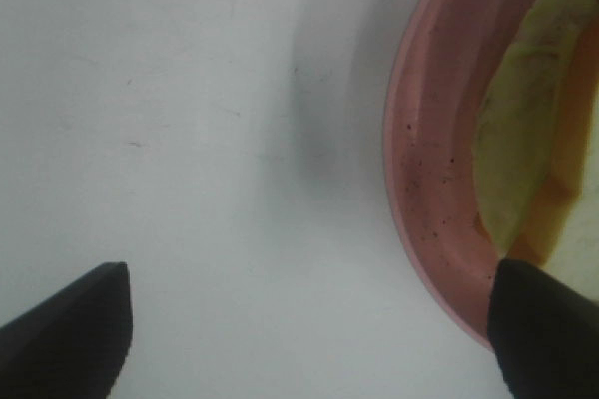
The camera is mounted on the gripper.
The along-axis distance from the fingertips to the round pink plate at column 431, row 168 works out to 0.095 m.
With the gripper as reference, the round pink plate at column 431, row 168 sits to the right.
